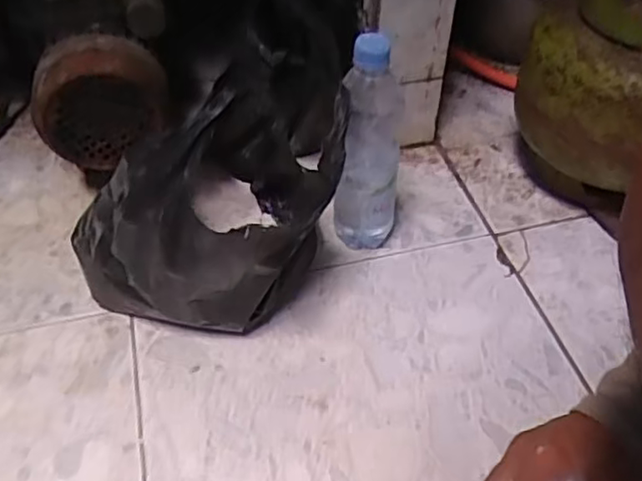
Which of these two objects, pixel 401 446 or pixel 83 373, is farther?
pixel 83 373

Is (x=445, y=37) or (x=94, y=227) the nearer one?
(x=94, y=227)

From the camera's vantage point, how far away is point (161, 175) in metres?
0.548

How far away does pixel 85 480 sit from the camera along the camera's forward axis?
1.816 feet

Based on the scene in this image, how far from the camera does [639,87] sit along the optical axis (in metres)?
0.606

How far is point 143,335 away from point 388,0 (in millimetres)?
422

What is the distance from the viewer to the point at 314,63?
2.292ft

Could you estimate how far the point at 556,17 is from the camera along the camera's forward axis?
0.687 m

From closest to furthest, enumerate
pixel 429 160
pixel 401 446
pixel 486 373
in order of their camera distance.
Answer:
1. pixel 401 446
2. pixel 486 373
3. pixel 429 160

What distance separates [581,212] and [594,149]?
0.120 meters

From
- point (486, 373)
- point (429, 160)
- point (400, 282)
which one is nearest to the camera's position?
point (486, 373)

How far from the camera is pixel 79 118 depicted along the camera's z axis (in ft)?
2.275

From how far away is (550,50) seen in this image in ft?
2.158

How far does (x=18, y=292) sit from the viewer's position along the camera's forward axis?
69.3 centimetres

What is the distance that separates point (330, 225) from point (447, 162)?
19.8 centimetres

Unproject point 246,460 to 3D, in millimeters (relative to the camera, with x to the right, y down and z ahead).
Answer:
(-62, 185, 558)

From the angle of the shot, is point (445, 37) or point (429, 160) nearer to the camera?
point (445, 37)

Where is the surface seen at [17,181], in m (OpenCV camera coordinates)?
(-0.365, -0.072, 0.820)

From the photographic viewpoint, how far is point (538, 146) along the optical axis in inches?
29.26

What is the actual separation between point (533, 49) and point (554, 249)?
8.81 inches

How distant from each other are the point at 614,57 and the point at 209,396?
505mm

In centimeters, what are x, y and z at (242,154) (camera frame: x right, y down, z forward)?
(-8.3, -9.2, 70.4)

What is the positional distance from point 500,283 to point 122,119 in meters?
0.440
